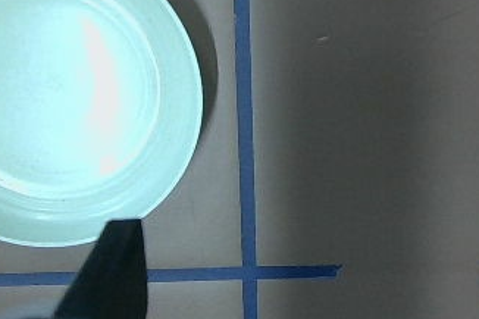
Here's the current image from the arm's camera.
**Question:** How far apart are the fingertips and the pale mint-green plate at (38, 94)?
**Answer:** 33.2 centimeters

